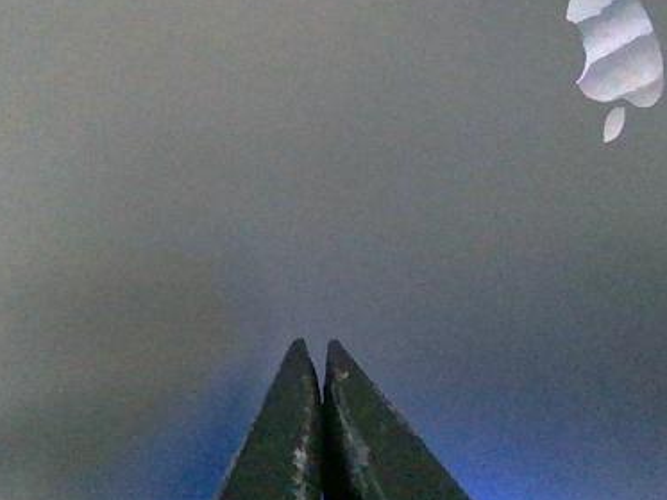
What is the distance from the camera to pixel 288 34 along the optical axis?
0.371 ft

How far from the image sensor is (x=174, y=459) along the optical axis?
0.101 m

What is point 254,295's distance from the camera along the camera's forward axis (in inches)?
4.26

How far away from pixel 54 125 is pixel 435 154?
0.065m

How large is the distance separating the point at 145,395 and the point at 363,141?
0.177ft

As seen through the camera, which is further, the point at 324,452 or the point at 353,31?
the point at 353,31

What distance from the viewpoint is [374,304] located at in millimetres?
120

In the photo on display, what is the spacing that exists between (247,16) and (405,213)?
4.2cm

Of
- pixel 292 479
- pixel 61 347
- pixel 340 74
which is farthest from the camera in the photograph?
pixel 340 74

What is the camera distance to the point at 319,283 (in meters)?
0.114

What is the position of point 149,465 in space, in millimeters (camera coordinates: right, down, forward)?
(-26, 30, 99)

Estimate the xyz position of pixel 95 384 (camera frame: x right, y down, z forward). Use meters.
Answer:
(-0.033, 0.019, 0.096)

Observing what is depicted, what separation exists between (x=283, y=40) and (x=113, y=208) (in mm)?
39

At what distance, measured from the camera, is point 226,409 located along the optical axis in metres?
0.105

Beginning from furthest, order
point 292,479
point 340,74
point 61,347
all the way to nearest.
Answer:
1. point 340,74
2. point 61,347
3. point 292,479

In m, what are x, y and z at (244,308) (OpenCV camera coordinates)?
(-0.014, 0.009, 0.107)

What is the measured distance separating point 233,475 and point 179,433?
0.107 ft

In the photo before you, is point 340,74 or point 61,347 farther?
point 340,74

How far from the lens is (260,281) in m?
0.109

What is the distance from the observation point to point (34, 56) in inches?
3.90

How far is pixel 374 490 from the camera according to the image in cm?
7.1

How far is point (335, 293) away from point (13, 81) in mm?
59
